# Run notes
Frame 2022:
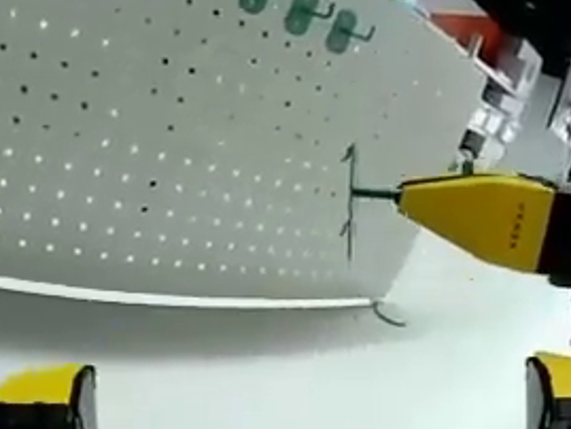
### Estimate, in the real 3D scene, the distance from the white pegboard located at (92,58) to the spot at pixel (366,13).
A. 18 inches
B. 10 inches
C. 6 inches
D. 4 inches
B.

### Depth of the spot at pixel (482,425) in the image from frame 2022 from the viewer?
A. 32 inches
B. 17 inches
B.

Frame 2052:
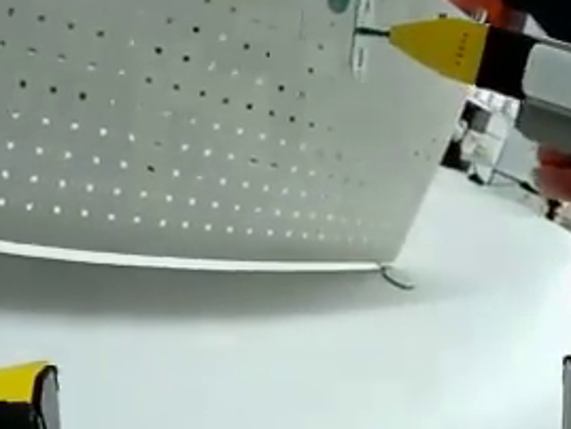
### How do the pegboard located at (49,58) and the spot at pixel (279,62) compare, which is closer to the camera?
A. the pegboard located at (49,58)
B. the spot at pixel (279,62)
A.

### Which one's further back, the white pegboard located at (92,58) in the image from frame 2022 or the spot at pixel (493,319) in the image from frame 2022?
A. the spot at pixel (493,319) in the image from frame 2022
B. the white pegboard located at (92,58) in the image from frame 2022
A.

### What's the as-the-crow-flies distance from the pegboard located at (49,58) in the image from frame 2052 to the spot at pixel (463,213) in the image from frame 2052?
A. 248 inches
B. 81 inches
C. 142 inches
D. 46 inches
D.

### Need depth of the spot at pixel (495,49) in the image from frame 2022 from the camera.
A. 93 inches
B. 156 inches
B.

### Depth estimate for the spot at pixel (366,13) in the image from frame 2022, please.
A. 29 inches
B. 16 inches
B.

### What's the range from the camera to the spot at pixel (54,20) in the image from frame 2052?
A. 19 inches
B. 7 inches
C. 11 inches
C.

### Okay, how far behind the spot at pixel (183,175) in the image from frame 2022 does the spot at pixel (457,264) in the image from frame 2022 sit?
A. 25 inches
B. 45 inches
A.

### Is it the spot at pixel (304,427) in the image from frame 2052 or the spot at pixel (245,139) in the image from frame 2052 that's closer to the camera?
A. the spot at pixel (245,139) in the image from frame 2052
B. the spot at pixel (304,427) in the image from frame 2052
B.

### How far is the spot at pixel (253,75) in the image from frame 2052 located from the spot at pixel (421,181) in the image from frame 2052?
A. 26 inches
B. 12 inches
B.

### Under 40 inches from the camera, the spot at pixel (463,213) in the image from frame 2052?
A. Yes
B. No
B.

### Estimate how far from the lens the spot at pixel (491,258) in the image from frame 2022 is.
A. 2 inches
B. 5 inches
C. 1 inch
B.

